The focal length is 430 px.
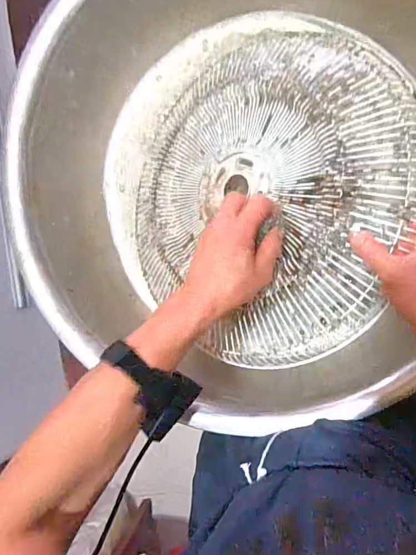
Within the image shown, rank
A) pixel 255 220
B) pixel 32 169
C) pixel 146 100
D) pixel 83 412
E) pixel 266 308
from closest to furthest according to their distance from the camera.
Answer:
pixel 83 412 < pixel 255 220 < pixel 266 308 < pixel 32 169 < pixel 146 100

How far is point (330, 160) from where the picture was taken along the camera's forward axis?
45.4 cm

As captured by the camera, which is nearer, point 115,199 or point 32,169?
point 32,169

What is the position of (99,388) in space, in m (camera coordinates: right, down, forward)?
(-0.093, 0.097, 0.384)

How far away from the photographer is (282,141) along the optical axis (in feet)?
1.628

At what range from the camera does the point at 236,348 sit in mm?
535

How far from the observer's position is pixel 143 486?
531 millimetres

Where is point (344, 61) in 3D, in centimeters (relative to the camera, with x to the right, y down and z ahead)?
(15.5, -24.2, 47.1)

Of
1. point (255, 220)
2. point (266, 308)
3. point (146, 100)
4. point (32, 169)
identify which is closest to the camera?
point (255, 220)

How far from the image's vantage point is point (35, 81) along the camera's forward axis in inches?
22.26

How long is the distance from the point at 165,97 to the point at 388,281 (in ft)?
1.419

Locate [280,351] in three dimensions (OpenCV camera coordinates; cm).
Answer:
(8.9, 8.9, 50.1)

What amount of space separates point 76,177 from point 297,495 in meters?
0.557

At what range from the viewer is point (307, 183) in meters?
0.474

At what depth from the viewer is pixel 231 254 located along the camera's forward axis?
431 mm

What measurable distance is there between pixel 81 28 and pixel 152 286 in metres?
0.360

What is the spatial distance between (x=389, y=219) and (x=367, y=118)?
0.111 m

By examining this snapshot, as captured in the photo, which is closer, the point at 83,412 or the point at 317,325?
the point at 83,412

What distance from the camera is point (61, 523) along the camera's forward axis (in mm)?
337

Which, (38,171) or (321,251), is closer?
(321,251)

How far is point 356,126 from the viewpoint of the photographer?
0.443m

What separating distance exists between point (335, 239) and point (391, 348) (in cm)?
22.2

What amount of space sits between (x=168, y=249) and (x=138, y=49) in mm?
306
